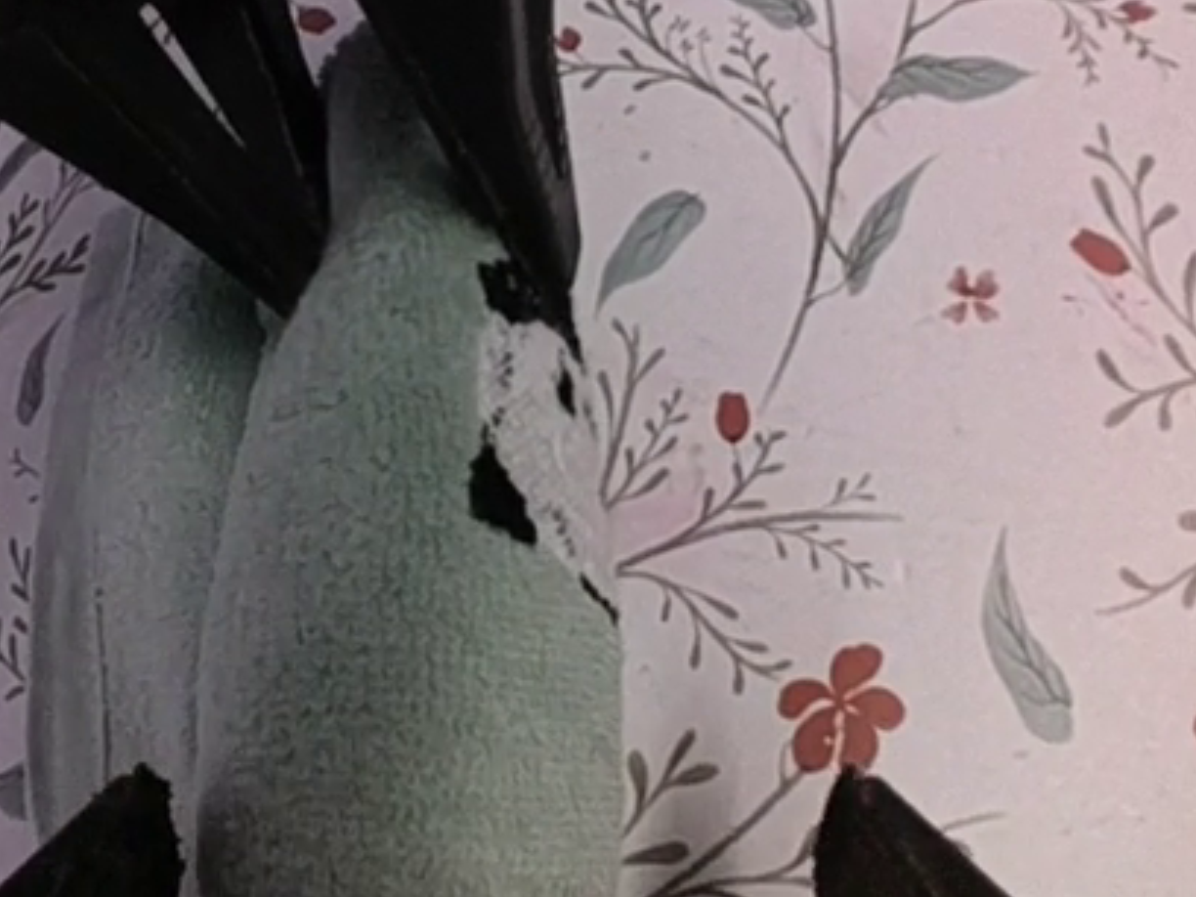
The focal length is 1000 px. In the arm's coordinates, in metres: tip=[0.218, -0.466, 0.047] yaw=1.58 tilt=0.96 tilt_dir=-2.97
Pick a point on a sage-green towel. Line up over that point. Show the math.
Sage-green towel: at (397, 631)
Going straight down, the gripper lands at: (496, 831)
Error right in the picture ≈ -0.007 m
Error up in the picture ≈ 0.019 m
Picture right, in the arm's axes = (cos(yaw), sin(yaw)) = (cos(1.58), sin(1.58)) = (-0.009, 1.000)
Picture up, in the arm's axes = (-sin(yaw), cos(yaw)) = (-1.000, -0.009)
Move = error right × picture right + error up × picture up = -0.007 × (-0.009, 1.000) + 0.019 × (-1.000, -0.009) = (-0.019, -0.007) m
Target = tip + move = (0.218, -0.466) + (-0.019, -0.007) = (0.199, -0.473) m
Length of the move = √((-0.019)² + (-0.007)²) = 0.02025 m
Lined up before moving (within 0.02 m)? 0.02025 ≥ 0.02, so no
